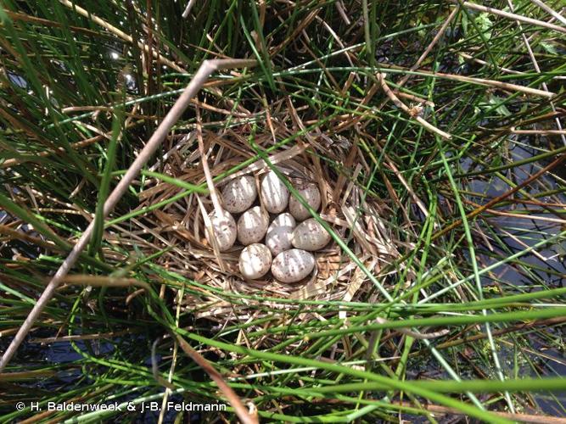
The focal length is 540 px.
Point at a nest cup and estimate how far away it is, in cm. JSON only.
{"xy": [298, 170], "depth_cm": 48.6}
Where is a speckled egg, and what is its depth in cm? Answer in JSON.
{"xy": [293, 265], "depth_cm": 46.0}
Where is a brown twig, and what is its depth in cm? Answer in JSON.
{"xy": [408, 110], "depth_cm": 37.1}
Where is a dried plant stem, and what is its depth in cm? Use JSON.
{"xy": [426, 50], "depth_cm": 39.7}
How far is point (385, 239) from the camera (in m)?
0.449
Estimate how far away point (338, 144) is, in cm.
45.5
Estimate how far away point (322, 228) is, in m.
0.464
